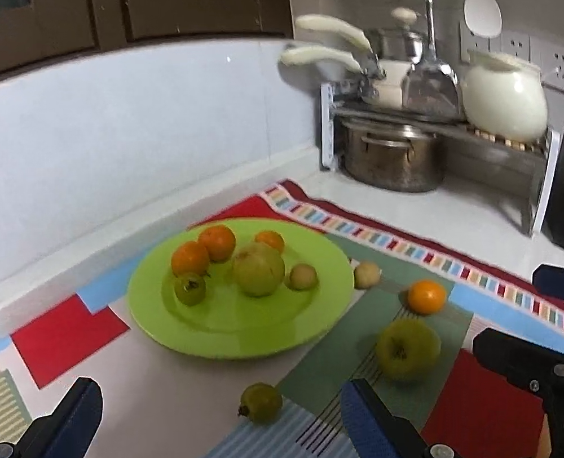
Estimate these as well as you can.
Depth of the surface at <56, 43> from the viewer?
A. 297 millimeters
B. 151 millimeters
Answer: A. 297 millimeters
Which one is closer up, the surface at <512, 302> or the surface at <263, 89>?
A. the surface at <512, 302>
B. the surface at <263, 89>
Answer: A. the surface at <512, 302>
What's the z-distance of the surface at <358, 230> from the camera?
A. 448 millimeters
B. 796 millimeters
C. 1412 millimeters
Answer: A. 448 millimeters
What's the range from the camera to the surface at <245, 69>?
A. 2290 millimeters
B. 458 millimeters
C. 1339 millimeters
D. 783 millimeters
Answer: B. 458 millimeters
Is the surface at <218, 299> nearer than 200 millimeters to the camera or not?
A. Yes
B. No
Answer: B. No
